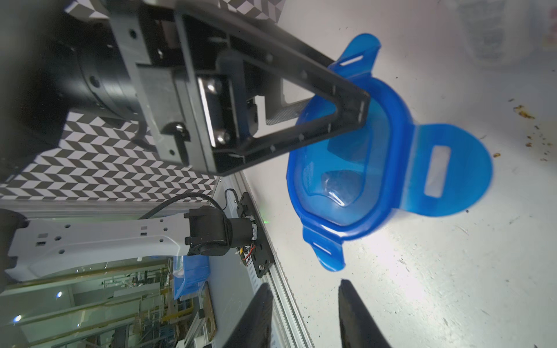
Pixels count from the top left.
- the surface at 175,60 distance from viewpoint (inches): 4
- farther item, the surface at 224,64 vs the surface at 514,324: surface at 514,324
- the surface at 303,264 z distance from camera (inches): 13
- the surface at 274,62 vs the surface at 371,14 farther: surface at 371,14
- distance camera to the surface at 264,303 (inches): 3
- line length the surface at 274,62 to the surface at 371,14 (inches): 10
